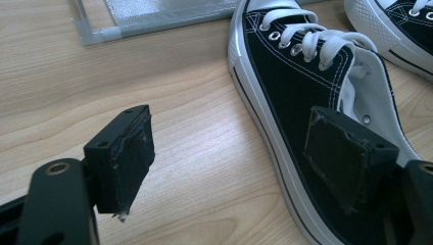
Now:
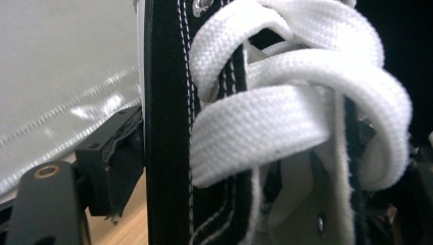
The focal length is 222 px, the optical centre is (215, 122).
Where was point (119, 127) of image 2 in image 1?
on the gripper
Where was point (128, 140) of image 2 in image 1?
on the gripper
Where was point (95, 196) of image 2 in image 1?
on the gripper
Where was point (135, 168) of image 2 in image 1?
on the gripper
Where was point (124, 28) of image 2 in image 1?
out of view
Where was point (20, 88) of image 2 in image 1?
out of view
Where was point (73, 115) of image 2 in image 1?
out of view
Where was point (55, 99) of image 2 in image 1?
out of view
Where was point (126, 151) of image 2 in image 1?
on the gripper
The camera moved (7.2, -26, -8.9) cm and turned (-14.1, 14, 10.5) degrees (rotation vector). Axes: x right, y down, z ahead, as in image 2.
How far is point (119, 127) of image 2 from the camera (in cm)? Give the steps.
In image 1: it moves with the camera, so can't triangulate
Estimated depth: about 8.2 cm
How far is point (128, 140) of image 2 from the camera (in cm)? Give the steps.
In image 1: it moves with the camera, so can't triangulate
Estimated depth: about 8.2 cm
